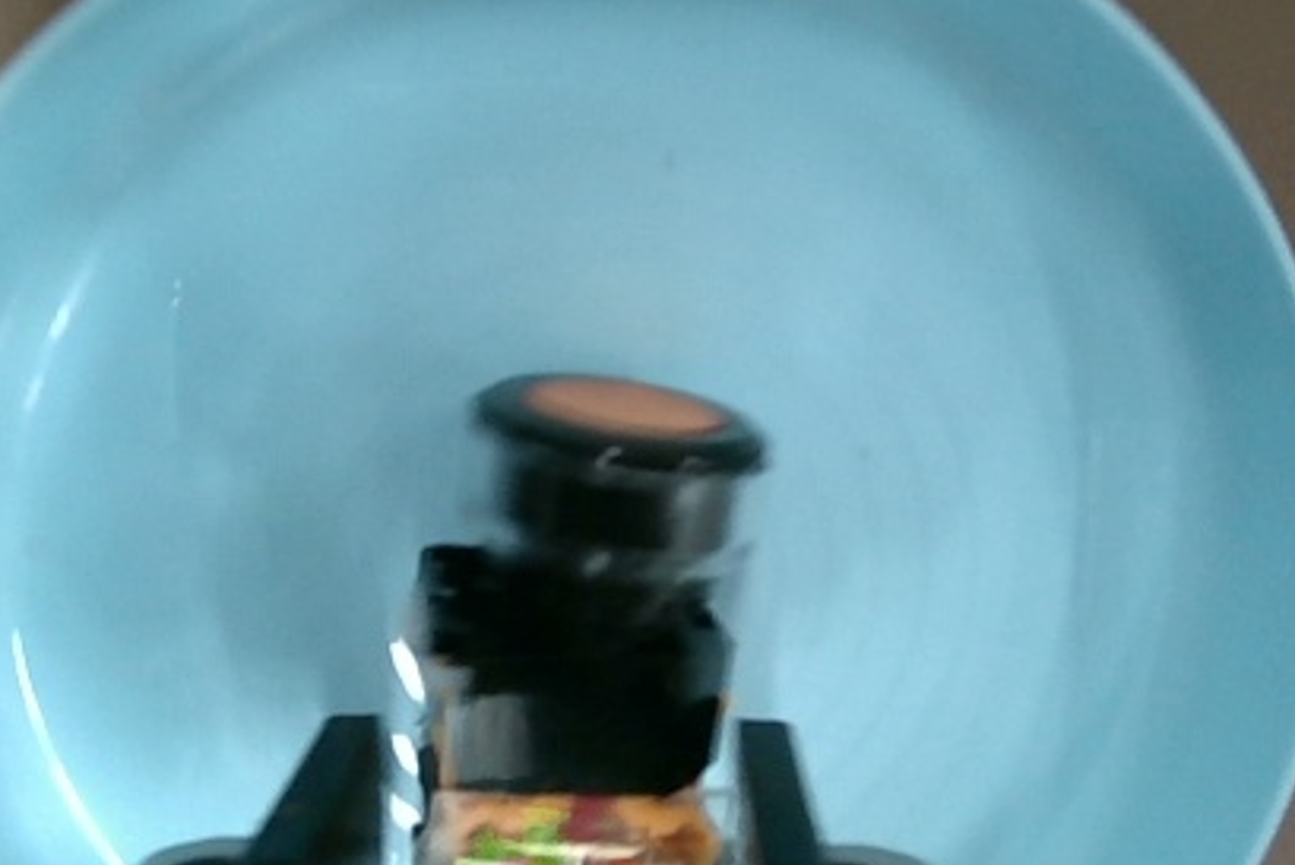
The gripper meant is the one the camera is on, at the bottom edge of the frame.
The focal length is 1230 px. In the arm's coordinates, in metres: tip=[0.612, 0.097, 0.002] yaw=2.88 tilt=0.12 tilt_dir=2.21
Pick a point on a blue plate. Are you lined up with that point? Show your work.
Blue plate: at (717, 109)
Spot straight below the gripper: (553, 826)
Error right in the image ≈ 0.021 m
Error up in the image ≈ 0.094 m
Image right, in the arm's axes = (cos(yaw), sin(yaw)) = (cos(2.88), sin(2.88)) = (-0.966, 0.259)
Image up, in the arm's axes = (-sin(yaw), cos(yaw)) = (-0.259, -0.966)
Move = error right · image right + error up · image up = 0.021 · (-0.966, 0.259) + 0.094 · (-0.259, -0.966) = (-0.045, -0.085) m
Goal = tip + move = (0.612, 0.097) + (-0.045, -0.085) = (0.567, 0.012) m
Distance to move = √((-0.045)² + (-0.085)²) = 0.096 m
Lined up (within 0.02 m)? 0.096 ≥ 0.02, so no
